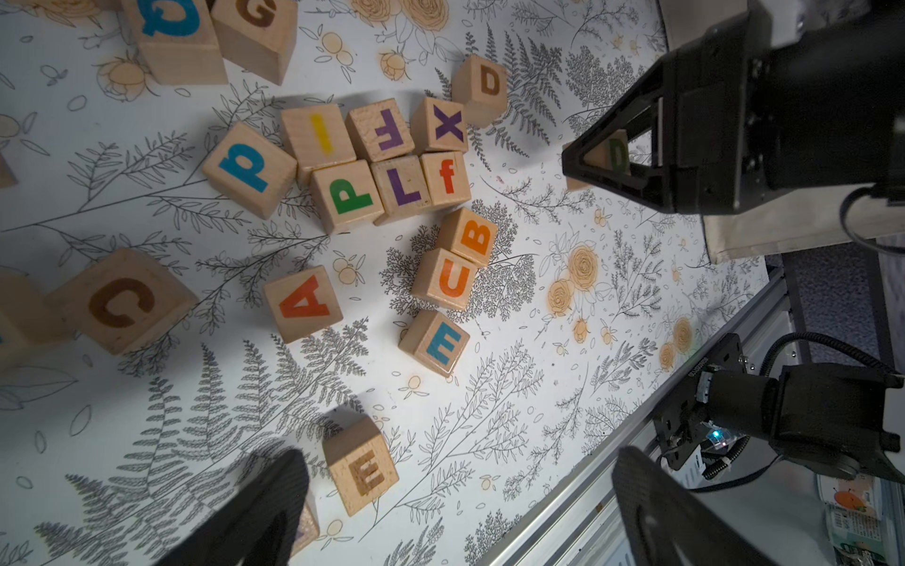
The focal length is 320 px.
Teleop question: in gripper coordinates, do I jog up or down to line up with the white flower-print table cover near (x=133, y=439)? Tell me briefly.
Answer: It's down in the gripper's frame.
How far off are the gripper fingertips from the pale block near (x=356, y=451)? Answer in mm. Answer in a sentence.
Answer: The distance from the fingertips to the pale block near (x=356, y=451) is 97 millimetres.
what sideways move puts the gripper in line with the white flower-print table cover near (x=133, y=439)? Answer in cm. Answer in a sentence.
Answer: The lateral shift required before the jaws line up with the white flower-print table cover near (x=133, y=439) is 15.2 centimetres to the left.
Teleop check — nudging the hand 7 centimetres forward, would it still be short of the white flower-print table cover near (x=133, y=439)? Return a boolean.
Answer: false
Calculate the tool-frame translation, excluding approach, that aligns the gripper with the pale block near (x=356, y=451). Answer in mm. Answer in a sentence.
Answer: The gripper should go 53 millimetres to the left and 63 millimetres down.
